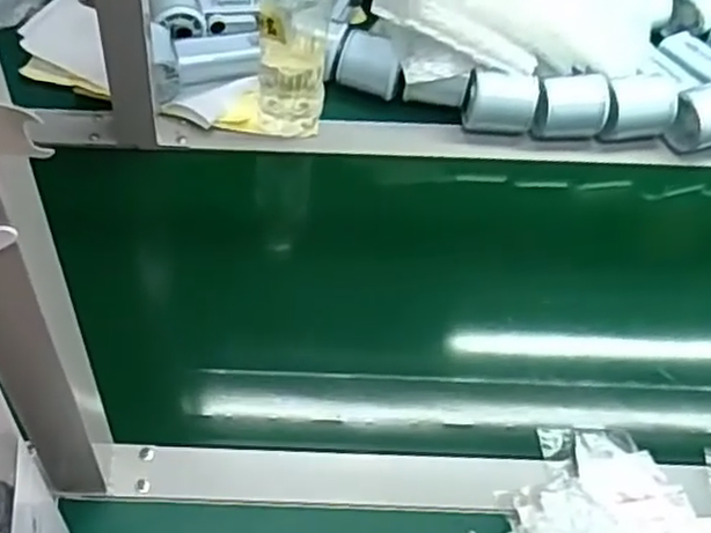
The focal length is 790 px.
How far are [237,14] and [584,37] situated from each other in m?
0.335

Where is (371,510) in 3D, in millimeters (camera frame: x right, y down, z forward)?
(10, 178, 575)

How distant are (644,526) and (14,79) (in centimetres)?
66.4

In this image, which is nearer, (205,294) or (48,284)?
(48,284)

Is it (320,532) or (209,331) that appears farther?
(209,331)

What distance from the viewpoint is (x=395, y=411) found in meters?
0.622

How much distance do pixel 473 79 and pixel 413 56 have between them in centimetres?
5.9

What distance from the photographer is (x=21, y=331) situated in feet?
1.179

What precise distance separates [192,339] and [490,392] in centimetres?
50.0

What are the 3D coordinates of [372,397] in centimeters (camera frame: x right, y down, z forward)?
(1.2, 10.3, 62.4)

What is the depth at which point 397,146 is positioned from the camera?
2.634 feet

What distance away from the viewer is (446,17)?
2.408ft

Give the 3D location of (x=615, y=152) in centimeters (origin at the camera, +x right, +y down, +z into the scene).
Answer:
(24.8, -11.0, 81.6)

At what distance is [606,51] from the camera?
80.0cm

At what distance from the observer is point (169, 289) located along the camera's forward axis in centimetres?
97.6

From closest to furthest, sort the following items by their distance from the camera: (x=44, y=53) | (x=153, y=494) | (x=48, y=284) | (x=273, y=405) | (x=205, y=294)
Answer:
(x=48, y=284) → (x=153, y=494) → (x=273, y=405) → (x=44, y=53) → (x=205, y=294)

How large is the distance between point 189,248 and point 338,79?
315 millimetres

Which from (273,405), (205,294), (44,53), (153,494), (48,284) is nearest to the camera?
(48,284)

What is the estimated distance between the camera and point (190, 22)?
2.521 ft

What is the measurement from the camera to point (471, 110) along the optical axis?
0.766m

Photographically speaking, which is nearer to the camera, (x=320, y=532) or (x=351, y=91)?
(x=320, y=532)

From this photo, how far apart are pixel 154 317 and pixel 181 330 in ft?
0.150

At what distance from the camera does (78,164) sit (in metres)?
0.819
